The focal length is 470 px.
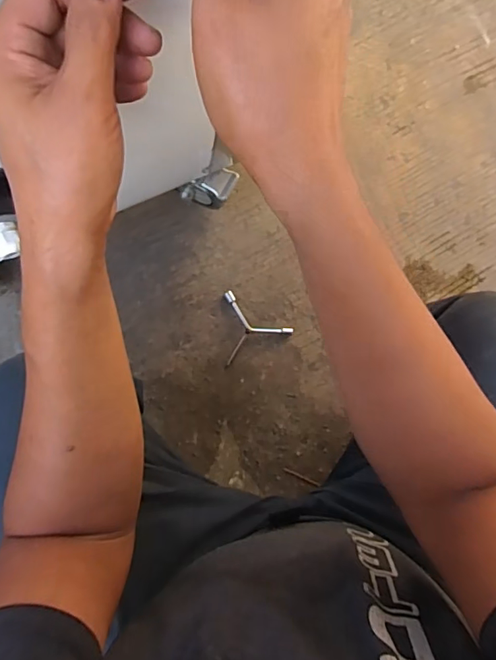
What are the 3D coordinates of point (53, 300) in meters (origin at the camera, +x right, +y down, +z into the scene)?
(-0.106, -0.016, 0.257)

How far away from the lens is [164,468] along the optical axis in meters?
0.479

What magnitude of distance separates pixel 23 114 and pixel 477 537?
1.077 ft

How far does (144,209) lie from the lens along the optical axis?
78.3 centimetres

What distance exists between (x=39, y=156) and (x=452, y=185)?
32.76 inches

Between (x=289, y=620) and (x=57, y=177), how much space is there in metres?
0.308

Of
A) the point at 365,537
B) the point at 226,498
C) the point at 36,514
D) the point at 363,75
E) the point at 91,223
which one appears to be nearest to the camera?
the point at 91,223

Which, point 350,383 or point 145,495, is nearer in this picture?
point 350,383

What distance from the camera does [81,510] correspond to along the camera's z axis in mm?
340

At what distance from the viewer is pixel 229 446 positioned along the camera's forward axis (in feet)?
2.680

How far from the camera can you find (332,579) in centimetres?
37.0

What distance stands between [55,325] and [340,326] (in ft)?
0.532

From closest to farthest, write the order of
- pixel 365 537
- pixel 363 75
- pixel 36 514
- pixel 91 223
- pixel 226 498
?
pixel 91 223 < pixel 36 514 < pixel 365 537 < pixel 226 498 < pixel 363 75

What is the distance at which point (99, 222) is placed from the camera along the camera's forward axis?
246mm

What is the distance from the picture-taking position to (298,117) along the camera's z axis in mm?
200

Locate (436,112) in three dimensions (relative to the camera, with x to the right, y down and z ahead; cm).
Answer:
(34.6, -39.9, 86.5)

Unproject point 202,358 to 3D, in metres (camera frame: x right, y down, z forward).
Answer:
(-0.079, 0.049, 0.810)

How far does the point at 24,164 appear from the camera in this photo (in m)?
0.220

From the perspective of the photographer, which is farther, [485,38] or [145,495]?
[485,38]

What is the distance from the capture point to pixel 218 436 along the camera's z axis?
0.815 m

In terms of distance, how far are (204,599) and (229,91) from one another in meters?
0.333

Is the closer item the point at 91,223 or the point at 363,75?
the point at 91,223

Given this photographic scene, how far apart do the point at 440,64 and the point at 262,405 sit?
70.8 centimetres
